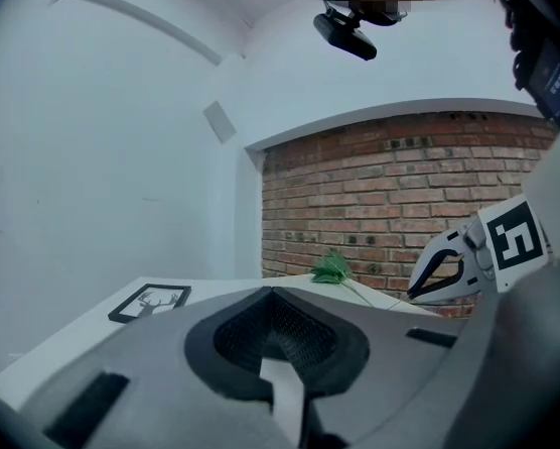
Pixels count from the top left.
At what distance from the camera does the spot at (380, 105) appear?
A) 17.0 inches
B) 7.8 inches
A) 17.0 inches
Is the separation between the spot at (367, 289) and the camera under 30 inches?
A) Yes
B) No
A) Yes
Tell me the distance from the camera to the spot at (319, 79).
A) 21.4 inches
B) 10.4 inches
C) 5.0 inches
A) 21.4 inches
